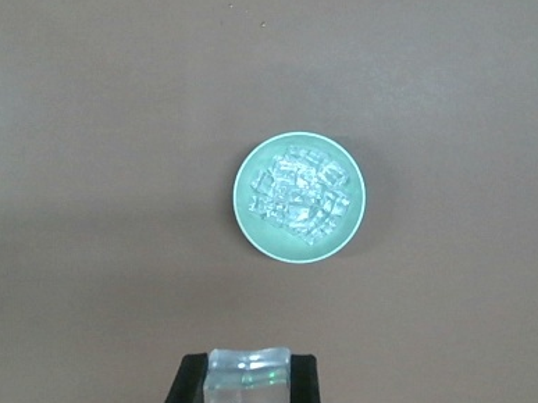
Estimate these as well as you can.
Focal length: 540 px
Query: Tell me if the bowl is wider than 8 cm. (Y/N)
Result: Y
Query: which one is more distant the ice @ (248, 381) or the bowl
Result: the bowl
